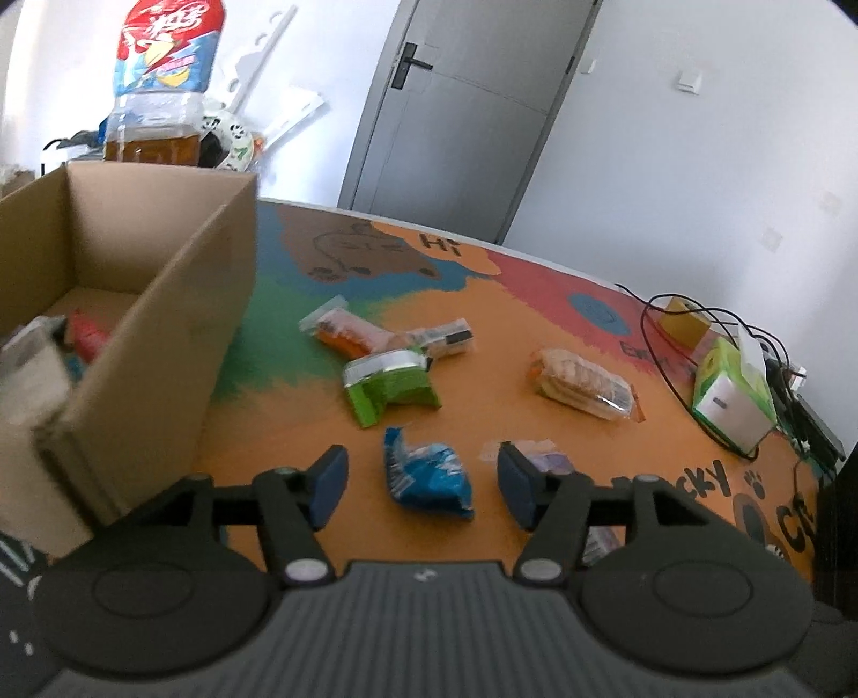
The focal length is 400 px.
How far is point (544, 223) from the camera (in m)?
1.699
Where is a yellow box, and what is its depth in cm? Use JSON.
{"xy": [683, 321], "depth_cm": 51.4}
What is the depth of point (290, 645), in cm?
4.1
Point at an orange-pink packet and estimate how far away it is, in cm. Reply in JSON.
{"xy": [348, 330], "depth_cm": 25.6}
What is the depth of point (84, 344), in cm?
12.1
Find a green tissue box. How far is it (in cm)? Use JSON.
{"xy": [732, 397], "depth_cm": 32.9}
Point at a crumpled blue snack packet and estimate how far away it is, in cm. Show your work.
Location: (429, 478)
Opposite edges: (424, 512), (433, 443)
Size in pixels = sqrt((433 - 424)^2 + (512 - 443)^2) = 70 px
Actual size ≈ 3.4 cm
Depth = focal length * actual size / size in pixels = 400 * 3.4 / 70 = 19.4 cm
